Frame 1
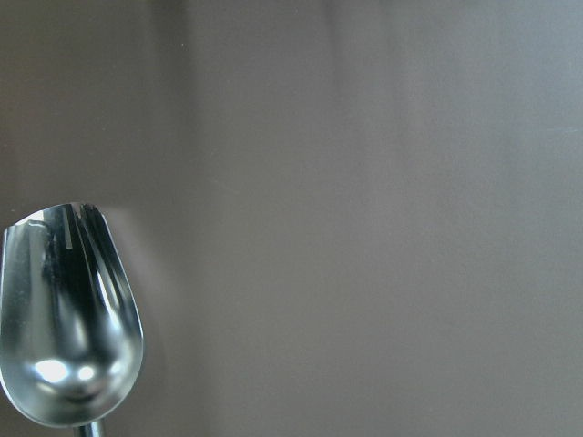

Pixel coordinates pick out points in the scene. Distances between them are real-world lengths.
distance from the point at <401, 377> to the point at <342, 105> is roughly 21.6 centimeters
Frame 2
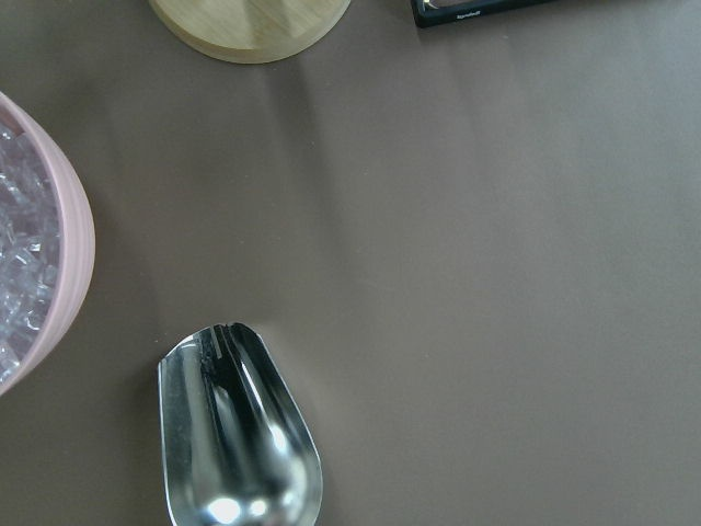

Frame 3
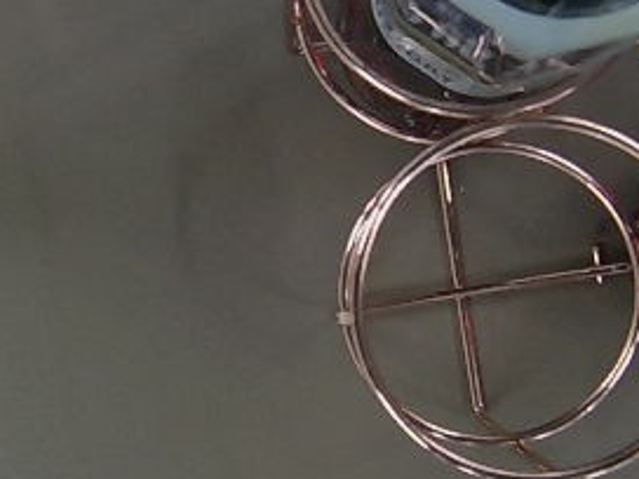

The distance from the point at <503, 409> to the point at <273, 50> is 14.4 centimeters.
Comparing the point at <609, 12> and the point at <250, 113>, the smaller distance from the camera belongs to the point at <609, 12>.
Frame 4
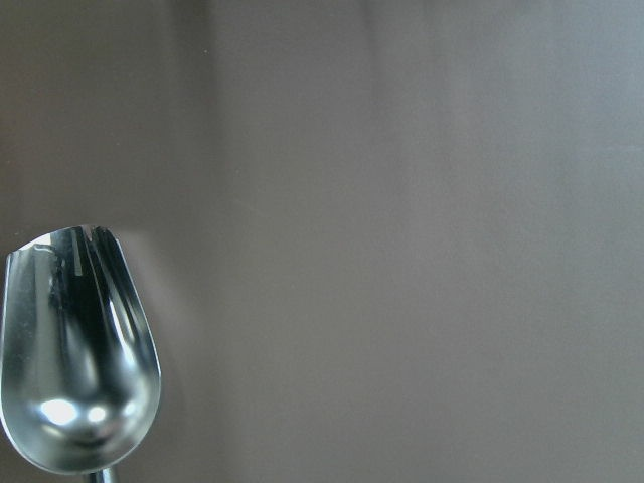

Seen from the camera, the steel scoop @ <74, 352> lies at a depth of 29.1 centimeters.
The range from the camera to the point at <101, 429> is 29.2 centimeters.
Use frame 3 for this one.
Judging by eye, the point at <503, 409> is 37.0 centimeters from the camera.
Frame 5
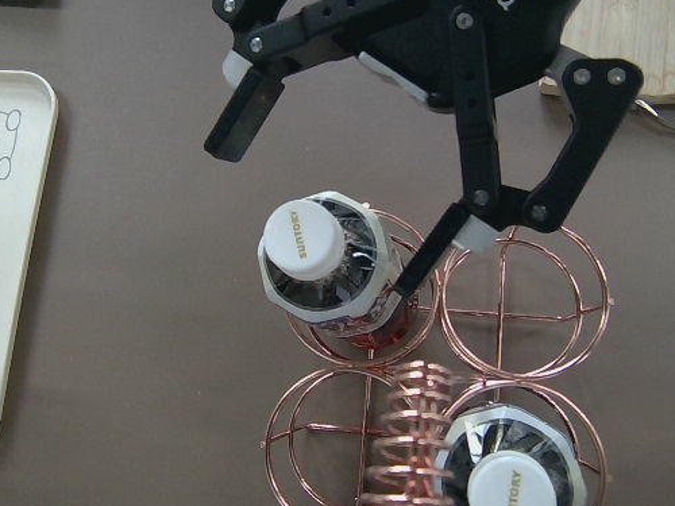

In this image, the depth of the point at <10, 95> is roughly 52.1 centimeters.
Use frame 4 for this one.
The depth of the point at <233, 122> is 30.8 centimeters.
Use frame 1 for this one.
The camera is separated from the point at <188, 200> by 31.3 centimeters.
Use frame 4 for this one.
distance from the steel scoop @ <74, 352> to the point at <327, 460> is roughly 18.4 centimeters
